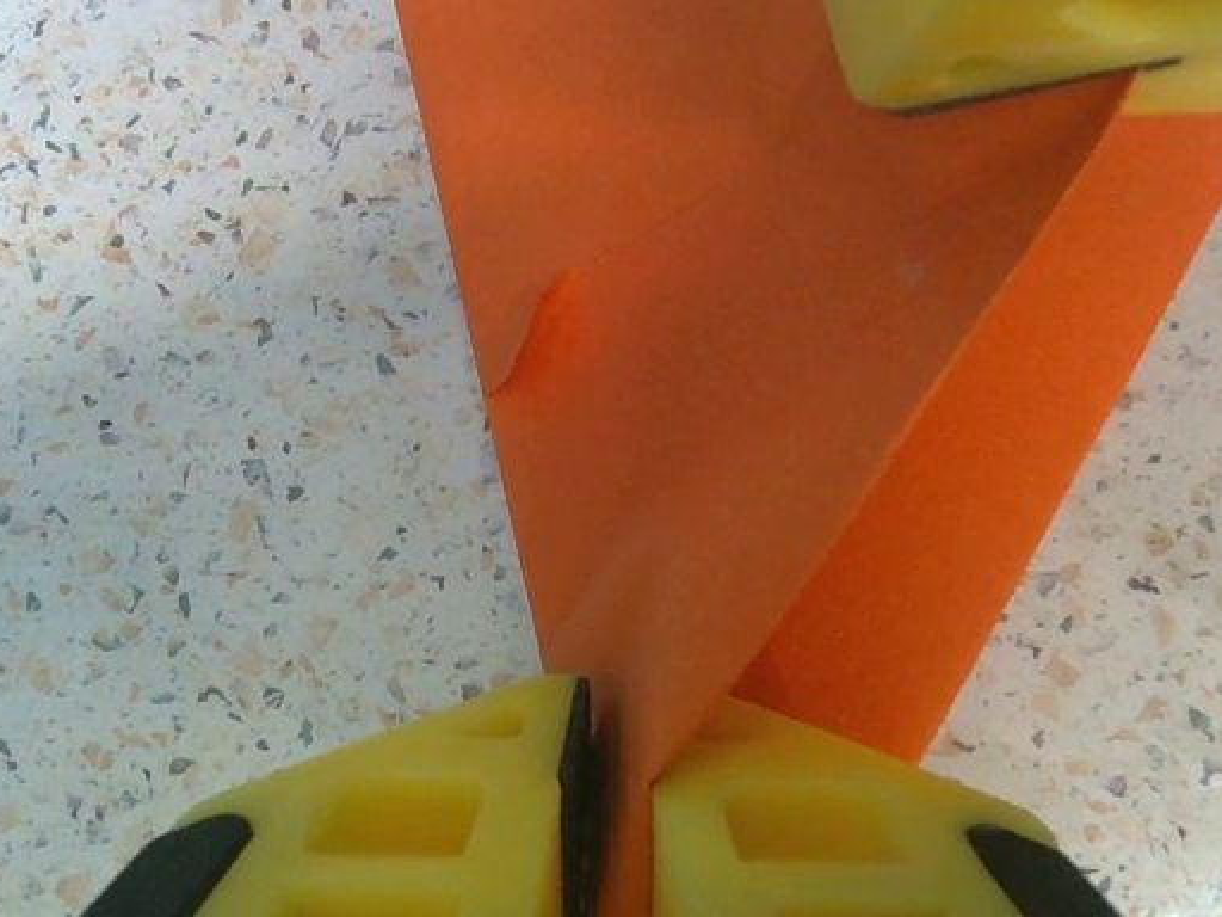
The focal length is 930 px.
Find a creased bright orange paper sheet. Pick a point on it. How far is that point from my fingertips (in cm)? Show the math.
Where the fingertips would meet: pixel (606, 722), depth ≈ 9.3 cm
Creased bright orange paper sheet: pixel (810, 345), depth ≈ 11.0 cm
Forward = object depth − fingertip depth = 11.0 − 9.3 = 1.7 cm
Right of the fingertips ≈ 2.4 cm
Down from the fingertips ≈ -3.8 cm
Distance = √(forward² + right² + down²) = √(1.7² + 2.4² + (-3.8)²) = 4.8 cm
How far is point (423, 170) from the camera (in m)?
0.12
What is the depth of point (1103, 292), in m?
0.11
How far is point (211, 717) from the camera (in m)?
0.11
